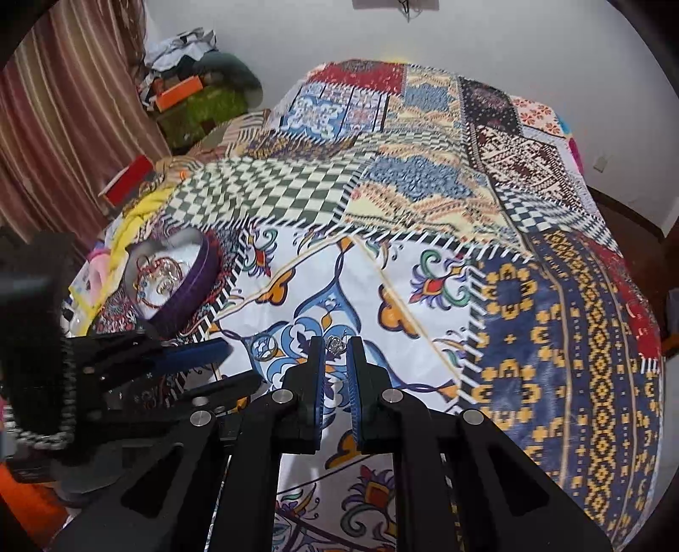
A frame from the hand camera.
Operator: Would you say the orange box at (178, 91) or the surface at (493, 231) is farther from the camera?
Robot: The orange box at (178, 91).
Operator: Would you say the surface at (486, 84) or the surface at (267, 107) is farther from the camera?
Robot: The surface at (267, 107).
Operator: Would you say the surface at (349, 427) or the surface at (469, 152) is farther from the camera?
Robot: The surface at (469, 152).
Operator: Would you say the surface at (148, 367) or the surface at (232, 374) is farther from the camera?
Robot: The surface at (232, 374).
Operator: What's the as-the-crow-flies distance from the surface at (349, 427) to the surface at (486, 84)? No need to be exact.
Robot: Approx. 80 centimeters.
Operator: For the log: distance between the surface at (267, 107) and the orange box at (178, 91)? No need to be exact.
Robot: Approx. 63 centimeters.
